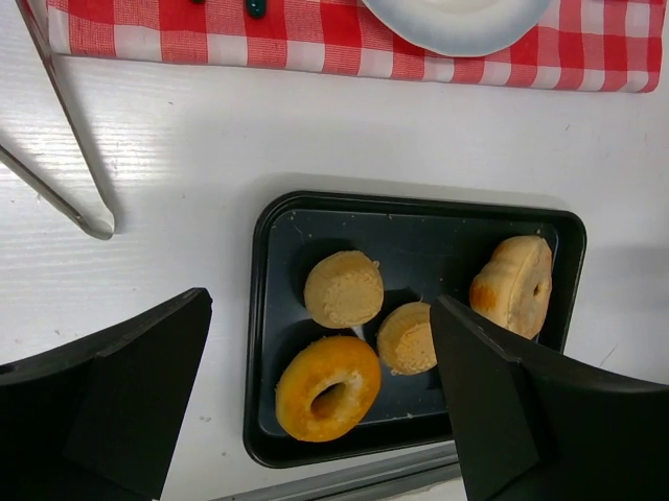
When the round doughnut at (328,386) and the plate at (458,28) are compared, the object closer to the robot's fingertips is the round doughnut.
Since the tray at (431,245) won't move, the round doughnut must go to the right in the image to meet it.
In this shot, the vertical image direction of the tray at (431,245) with respect to the round doughnut is up.
